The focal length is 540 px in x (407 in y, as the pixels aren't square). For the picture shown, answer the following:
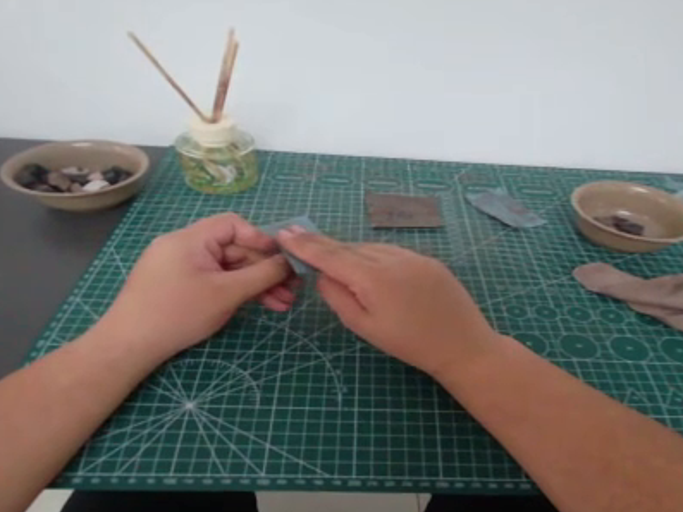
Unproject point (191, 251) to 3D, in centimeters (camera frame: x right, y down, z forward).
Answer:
(-8.7, -0.3, 32.0)

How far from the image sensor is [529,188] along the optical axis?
0.554m

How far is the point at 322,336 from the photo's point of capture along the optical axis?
36.9cm

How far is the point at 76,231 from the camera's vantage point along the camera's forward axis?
1.675ft

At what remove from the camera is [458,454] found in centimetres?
30.4

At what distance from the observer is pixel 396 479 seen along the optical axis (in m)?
0.293

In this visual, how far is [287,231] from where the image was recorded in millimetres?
355

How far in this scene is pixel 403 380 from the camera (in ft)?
1.118

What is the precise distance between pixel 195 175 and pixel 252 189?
0.181 ft

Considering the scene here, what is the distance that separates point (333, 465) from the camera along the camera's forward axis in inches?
11.73

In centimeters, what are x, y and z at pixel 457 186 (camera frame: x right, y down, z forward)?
(12.0, -9.4, 54.9)

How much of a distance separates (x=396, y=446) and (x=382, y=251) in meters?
0.154

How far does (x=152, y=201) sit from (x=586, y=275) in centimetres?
39.2

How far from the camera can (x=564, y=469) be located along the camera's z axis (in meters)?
0.260

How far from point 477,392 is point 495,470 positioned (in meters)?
0.066

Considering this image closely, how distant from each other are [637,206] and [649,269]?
0.079 m

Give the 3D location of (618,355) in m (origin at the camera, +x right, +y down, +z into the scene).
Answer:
(0.194, 0.093, 0.359)
